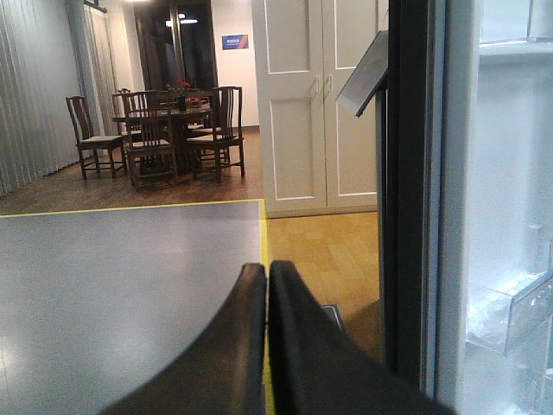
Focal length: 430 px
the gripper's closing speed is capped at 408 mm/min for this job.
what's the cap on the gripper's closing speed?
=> 408 mm/min
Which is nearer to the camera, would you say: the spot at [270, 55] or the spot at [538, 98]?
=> The spot at [538, 98]
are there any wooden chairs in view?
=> yes, there are wooden chairs in the background.
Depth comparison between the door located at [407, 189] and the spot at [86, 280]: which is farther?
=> The spot at [86, 280]
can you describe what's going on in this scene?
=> it's an indoor room with a wide grey surface edged in yellow in front and a wooden floor beyond it. there's a tall white cabinet in the middle, and a dark dining set at the back left near some grey curtains. on the right is an open white unit with clear bins inside, and the dark gripper pokes in from the bottom.
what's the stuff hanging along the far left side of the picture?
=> it looks like a long grey curtain hanging in vertical folds.
